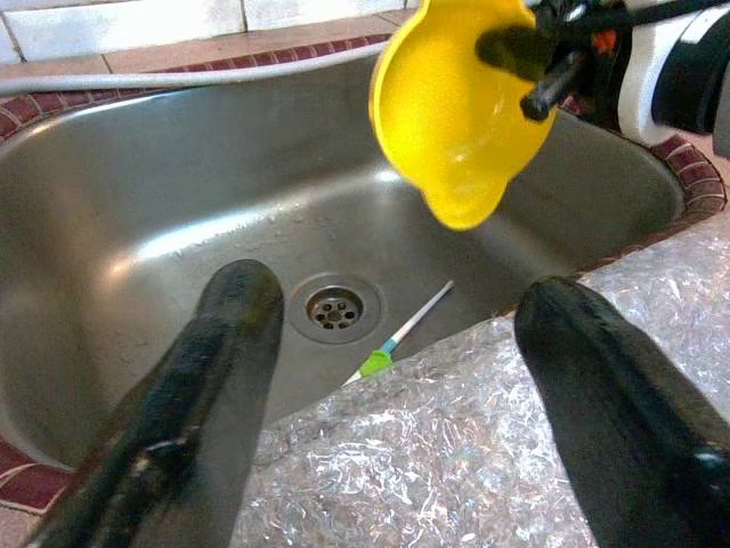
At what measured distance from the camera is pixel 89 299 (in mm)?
350

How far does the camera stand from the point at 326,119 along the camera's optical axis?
45.1cm

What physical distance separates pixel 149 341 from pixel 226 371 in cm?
33.8

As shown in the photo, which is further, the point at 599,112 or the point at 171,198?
the point at 171,198

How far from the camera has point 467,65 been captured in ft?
0.869

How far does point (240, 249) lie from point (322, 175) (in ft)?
0.393

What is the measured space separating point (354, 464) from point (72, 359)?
251 mm

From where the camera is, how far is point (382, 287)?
430 millimetres

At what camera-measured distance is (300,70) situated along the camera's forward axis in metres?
0.399

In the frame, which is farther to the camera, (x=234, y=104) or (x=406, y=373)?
(x=234, y=104)

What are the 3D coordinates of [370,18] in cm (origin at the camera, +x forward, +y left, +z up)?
(49.2, -0.2, 27.5)

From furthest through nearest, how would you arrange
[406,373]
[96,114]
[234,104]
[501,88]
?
[234,104]
[96,114]
[501,88]
[406,373]

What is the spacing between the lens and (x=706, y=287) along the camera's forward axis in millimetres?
166

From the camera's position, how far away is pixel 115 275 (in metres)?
0.384

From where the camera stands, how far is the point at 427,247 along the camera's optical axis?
18.38 inches

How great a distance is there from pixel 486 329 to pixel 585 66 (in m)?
0.136

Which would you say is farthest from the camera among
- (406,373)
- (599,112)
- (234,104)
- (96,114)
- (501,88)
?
(234,104)

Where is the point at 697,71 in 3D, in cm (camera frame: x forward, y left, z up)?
(17.3, -12.5, 7.7)

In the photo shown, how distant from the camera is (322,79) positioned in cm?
42.1

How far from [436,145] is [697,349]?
0.599 ft

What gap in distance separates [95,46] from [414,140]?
0.998ft

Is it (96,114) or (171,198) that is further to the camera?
(171,198)

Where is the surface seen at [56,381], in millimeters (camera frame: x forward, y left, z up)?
(251, 172, -59)
